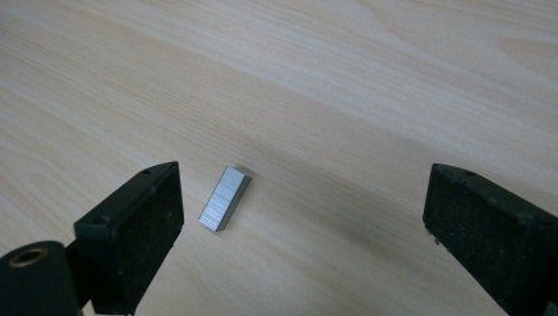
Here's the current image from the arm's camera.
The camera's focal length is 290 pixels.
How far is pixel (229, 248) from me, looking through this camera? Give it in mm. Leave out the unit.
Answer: 157
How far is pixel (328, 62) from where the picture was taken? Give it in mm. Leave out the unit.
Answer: 163
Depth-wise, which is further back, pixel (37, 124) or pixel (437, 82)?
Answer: pixel (37, 124)
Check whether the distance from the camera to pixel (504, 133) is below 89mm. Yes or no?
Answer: No.
